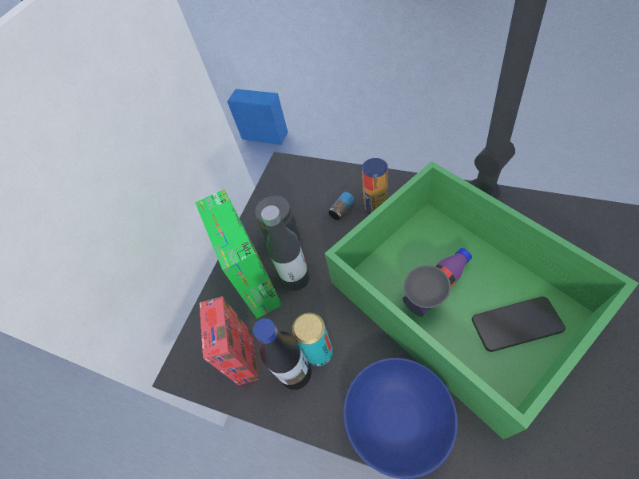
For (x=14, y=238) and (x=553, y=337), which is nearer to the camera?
(x=14, y=238)

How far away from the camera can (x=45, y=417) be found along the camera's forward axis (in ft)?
4.868

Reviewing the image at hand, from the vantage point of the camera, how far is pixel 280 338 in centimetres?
56.2

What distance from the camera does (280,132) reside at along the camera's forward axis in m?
2.074

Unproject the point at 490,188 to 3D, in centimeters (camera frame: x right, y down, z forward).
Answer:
(35.6, -10.7, 81.9)

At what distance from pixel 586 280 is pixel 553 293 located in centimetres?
7.5

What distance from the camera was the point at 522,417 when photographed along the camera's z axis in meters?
0.532

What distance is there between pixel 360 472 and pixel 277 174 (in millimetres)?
971

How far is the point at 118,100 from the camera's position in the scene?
691 mm

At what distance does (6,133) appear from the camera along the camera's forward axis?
0.531 meters

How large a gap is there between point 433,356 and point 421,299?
115mm

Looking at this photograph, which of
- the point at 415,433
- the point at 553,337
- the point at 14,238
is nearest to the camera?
the point at 14,238

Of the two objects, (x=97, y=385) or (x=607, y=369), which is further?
(x=97, y=385)

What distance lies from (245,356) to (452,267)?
0.412m

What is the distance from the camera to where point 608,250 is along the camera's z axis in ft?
2.535

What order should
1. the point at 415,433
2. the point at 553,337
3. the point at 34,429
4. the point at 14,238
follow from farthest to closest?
the point at 34,429 → the point at 553,337 → the point at 415,433 → the point at 14,238

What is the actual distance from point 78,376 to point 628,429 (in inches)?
68.30

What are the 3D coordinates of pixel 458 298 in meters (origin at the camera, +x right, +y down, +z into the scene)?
(0.269, 0.115, 0.757)

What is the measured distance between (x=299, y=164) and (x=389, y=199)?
0.332 metres

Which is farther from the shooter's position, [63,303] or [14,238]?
[63,303]

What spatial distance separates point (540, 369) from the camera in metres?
0.670

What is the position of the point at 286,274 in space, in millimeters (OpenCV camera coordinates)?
(-64, 67, 757)

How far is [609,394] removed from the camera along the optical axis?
0.638 m
